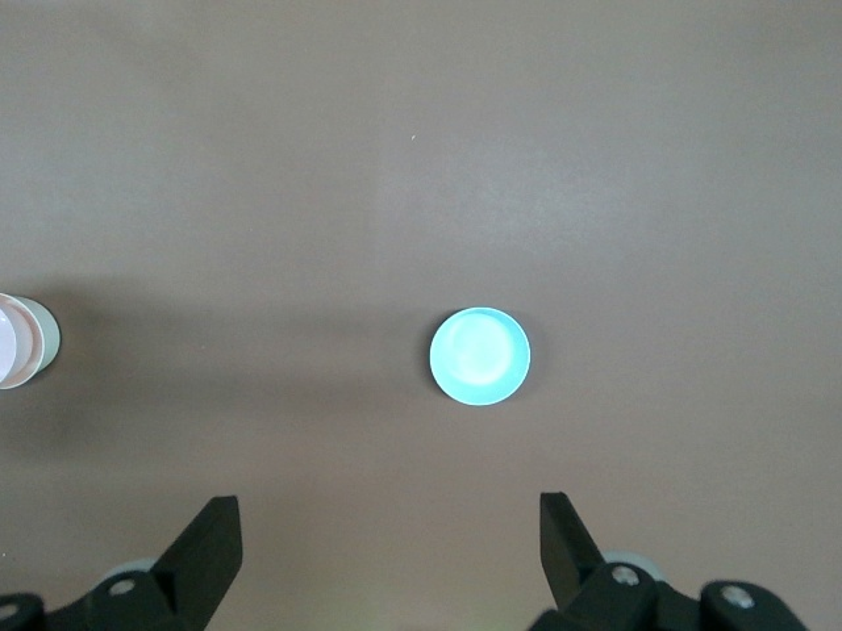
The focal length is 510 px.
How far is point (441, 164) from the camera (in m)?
0.623
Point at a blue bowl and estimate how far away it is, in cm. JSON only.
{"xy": [480, 345], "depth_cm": 64.0}
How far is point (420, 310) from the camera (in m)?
0.647
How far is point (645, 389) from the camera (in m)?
0.655
